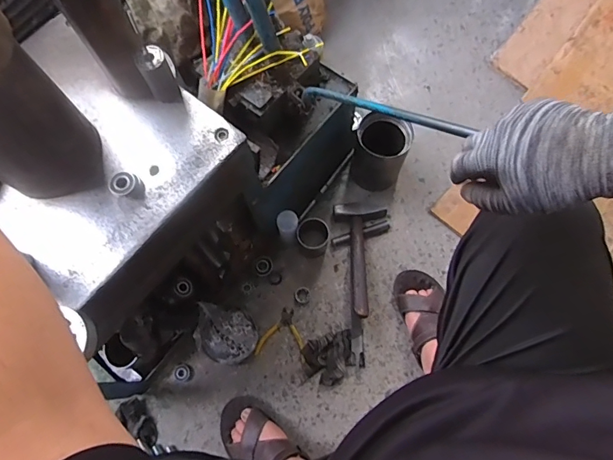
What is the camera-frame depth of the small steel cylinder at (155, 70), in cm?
56.9
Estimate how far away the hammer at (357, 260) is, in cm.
93.0
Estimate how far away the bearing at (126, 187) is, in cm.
55.2
